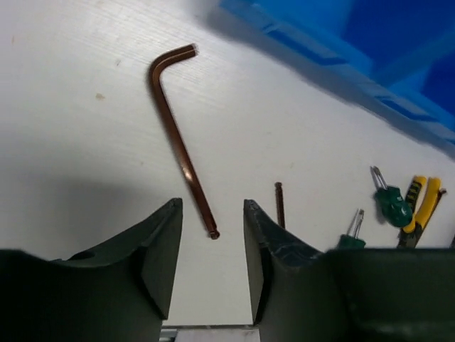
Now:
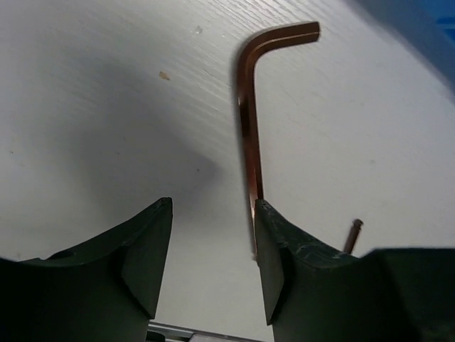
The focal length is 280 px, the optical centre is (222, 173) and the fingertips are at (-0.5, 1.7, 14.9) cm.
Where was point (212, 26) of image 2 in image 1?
[126, 58]
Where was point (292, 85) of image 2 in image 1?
[191, 87]
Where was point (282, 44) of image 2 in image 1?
[175, 61]
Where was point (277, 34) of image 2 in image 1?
[170, 55]
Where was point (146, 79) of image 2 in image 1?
[87, 102]
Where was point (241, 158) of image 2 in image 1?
[172, 148]
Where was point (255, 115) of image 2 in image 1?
[171, 112]
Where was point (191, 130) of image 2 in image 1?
[129, 133]
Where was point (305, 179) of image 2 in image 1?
[224, 156]
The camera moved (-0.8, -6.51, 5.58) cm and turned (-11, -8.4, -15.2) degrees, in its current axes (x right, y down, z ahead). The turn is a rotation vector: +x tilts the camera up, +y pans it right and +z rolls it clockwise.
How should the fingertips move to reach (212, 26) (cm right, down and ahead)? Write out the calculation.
Same point in image 1: (126, 58)
Lens distortion: small
Corrected for the turn = (126, 58) rotated by (11, 8.4, 15.2) degrees = (205, -24)
Disparity in y = -24 − 26 = -50 px
Pixels from centre = -24 − 173 = -197 px
Depth = (focal length × move down − pixels from centre × move ahead) / disparity = (280 × (-6.51) − (-197) × 5.58) / (-50) = (-1822.8 − (-1099.26)) / (-50) = -723.54 / (-50) = 14.5 cm
Right of the camera = (x − centre x) × depth / focal length = (212 − 222) × 14.5 / 280 = -0.5 cm
Down from the camera = (y − centre y) × depth / focal length = (26 − 173) × 14.5 / 280 = -7.6 cm
From the fingertips = (right, down, depth) − fingertips = (-0.5, -7.6, 14.5) − (-0.5, 1.7, 14.9) = (0.0, -9.3, -0.4) cm
Would the fingertips close on that exact spot? no
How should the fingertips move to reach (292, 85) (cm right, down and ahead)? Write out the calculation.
Same point in image 1: (191, 87)
Lens distortion: small
Corrected for the turn = (191, 87) rotated by (11, 8.4, 15.2) degrees = (264, 24)
Disparity in y = 24 − 85 = -61 px
Pixels from centre = 24 − 173 = -149 px
Depth = (focal length × move down − pixels from centre × move ahead) / disparity = (280 × (-6.51) − (-149) × 5.58) / (-61) = (-1822.8 − (-831.42)) / (-61) = -991.38 / (-61) = 16.3 cm
Right of the camera = (x − centre x) × depth / focal length = (292 − 222) × 16.3 / 280 = 4.1 cm
Down from the camera = (y − centre y) × depth / focal length = (85 − 173) × 16.3 / 280 = -5.1 cm
From the fingertips = (right, down, depth) − fingertips = (4.1, -5.1, 16.3) − (-0.5, 1.7, 14.9) = (4.6, -6.8, 1.4) cm
Would the fingertips close on that exact spot? no
